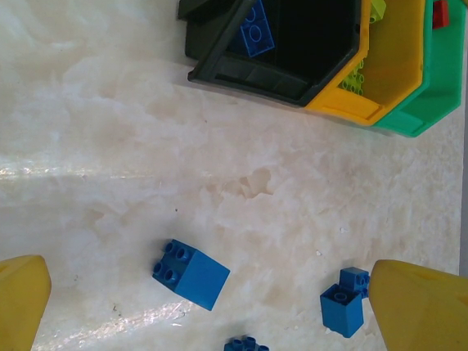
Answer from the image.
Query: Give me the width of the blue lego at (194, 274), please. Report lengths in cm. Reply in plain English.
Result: 3.1 centimetres or so.
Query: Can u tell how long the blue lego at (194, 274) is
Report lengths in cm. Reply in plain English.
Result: 4.9 centimetres or so.
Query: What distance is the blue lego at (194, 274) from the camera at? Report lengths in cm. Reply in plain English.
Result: The camera is 22.0 centimetres from the blue lego at (194, 274).
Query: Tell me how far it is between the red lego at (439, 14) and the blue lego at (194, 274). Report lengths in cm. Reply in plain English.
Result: I get 42.0 centimetres.
